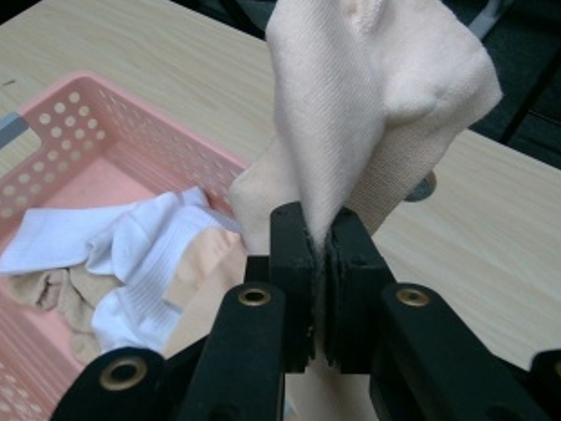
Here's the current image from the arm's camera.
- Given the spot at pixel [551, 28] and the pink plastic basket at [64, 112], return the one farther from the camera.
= spot at pixel [551, 28]
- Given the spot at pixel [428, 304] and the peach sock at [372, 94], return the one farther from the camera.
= peach sock at [372, 94]
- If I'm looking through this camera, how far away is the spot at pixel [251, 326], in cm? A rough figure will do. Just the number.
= 6
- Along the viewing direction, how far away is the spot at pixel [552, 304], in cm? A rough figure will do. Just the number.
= 29
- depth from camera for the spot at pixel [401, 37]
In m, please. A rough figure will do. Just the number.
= 0.10
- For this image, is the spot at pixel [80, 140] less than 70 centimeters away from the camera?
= Yes.
